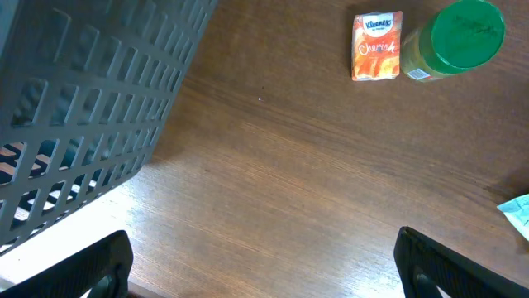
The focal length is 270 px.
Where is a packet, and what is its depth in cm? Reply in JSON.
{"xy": [377, 27], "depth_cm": 31.5}
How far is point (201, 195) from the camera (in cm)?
38.0
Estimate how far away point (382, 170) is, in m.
0.354
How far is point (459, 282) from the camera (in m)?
0.064
